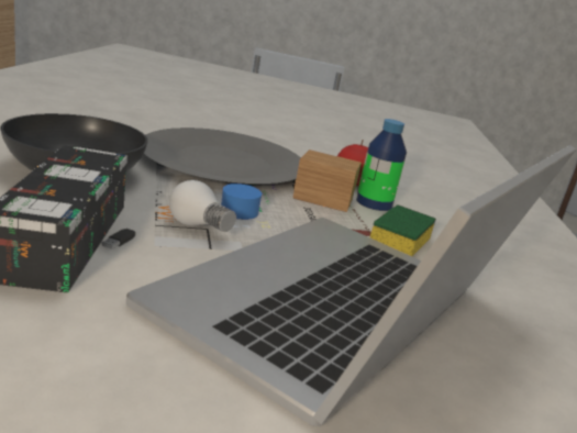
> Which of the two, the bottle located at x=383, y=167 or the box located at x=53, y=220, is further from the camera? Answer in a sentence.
The bottle is deeper.
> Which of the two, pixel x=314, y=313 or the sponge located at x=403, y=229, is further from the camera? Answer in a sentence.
The sponge located at x=403, y=229 is deeper.
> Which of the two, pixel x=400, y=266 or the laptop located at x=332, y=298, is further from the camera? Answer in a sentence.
Pixel x=400, y=266 is deeper.
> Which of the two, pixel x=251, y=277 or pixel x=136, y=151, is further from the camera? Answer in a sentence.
Pixel x=136, y=151 is deeper.
